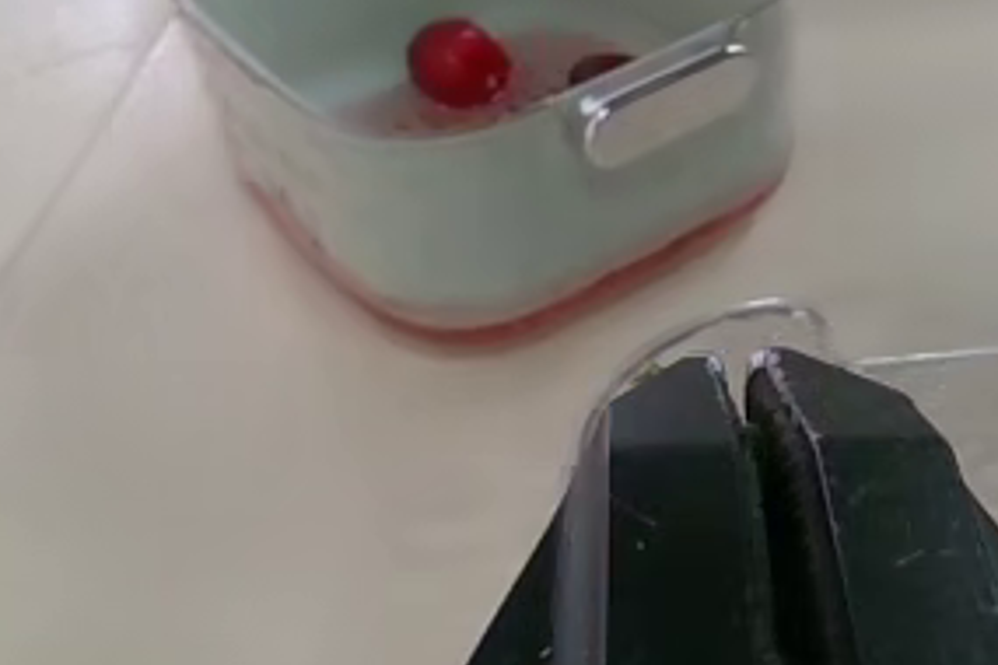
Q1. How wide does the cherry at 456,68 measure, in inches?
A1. 1.2 inches

